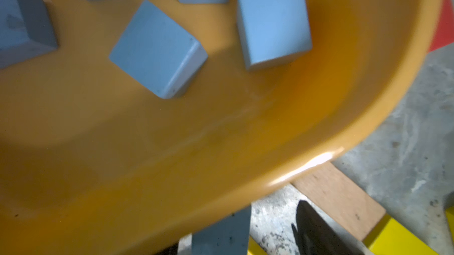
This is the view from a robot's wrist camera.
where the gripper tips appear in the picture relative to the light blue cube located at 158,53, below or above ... Below.
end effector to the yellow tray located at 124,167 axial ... 2.0 cm.
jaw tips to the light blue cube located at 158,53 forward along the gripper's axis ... 1.8 cm.
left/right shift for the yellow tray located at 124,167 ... Left 7.4 cm.
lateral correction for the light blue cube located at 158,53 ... Left 3.6 cm.
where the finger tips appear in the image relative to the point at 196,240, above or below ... Above.
